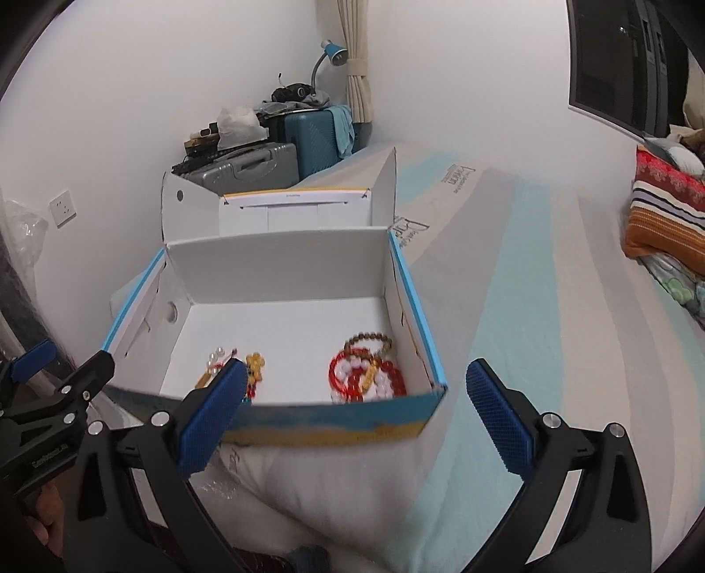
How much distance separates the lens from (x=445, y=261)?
514 millimetres

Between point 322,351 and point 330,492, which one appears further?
point 322,351

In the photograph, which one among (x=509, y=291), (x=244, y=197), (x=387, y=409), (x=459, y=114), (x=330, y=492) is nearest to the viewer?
(x=387, y=409)

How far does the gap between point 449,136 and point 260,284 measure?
1135mm

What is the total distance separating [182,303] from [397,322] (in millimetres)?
332

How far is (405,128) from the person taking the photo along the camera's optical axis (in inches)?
45.64

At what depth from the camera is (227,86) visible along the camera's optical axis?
0.775m

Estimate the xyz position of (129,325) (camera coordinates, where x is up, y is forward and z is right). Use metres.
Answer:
(-0.045, 0.232, -0.273)

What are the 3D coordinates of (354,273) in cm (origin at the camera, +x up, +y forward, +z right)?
(1.9, 38.7, -0.8)

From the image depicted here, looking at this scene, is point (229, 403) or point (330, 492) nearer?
point (229, 403)

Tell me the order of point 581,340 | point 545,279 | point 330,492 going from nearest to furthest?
point 330,492 → point 581,340 → point 545,279

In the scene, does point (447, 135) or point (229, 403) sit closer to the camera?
point (229, 403)

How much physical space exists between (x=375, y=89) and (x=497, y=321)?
127.1cm

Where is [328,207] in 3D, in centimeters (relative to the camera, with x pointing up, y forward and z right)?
(17.0, 55.8, -6.8)

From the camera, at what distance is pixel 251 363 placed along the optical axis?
307mm

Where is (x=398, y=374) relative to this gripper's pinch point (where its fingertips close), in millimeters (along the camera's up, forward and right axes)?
(-65, 176, 44)

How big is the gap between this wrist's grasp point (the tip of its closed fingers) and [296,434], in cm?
14.2

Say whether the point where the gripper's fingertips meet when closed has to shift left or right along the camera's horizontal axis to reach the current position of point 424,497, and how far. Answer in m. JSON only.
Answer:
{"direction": "right", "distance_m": 0.061}

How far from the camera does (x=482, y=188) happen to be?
0.869 m

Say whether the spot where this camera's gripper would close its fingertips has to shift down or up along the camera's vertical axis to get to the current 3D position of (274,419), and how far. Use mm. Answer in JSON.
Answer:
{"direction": "down", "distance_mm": 67}

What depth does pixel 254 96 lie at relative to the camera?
2.951 ft

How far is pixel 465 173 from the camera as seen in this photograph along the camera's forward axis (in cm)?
95.8

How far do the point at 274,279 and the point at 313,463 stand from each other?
0.254 m

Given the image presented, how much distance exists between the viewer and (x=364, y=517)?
18.9 centimetres

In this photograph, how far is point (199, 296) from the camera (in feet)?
1.265

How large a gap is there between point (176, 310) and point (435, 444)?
15.70 inches

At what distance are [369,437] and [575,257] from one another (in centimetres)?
69.0
